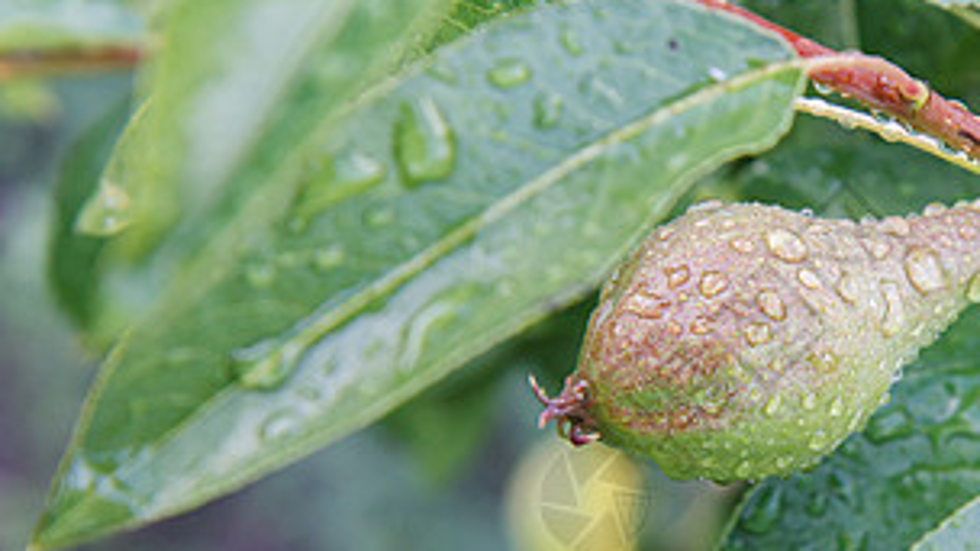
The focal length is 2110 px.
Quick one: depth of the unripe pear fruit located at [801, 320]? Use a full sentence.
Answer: The unripe pear fruit located at [801, 320] sits 7.0 in from the camera.
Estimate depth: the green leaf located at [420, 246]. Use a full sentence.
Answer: The green leaf located at [420, 246] sits 6.3 in from the camera.
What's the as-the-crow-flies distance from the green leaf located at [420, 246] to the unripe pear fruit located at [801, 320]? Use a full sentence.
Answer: In the real scene, the green leaf located at [420, 246] and the unripe pear fruit located at [801, 320] are separated by 1.4 in, point to point.
